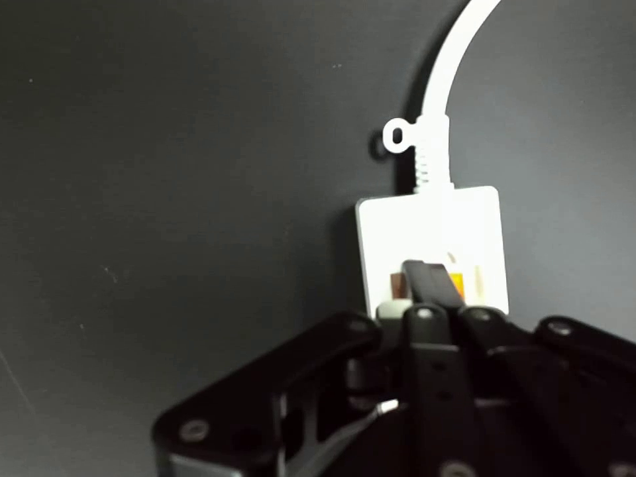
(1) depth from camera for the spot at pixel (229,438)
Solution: Roughly 85mm.
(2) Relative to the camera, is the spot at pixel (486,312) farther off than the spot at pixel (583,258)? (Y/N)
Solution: N
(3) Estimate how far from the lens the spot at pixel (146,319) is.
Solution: Close to 216mm.
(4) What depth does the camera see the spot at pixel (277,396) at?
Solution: Looks like 94mm.
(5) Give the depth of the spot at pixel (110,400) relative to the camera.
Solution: Somewhere near 220mm.
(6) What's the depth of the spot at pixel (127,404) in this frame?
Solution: It's roughly 220mm from the lens.
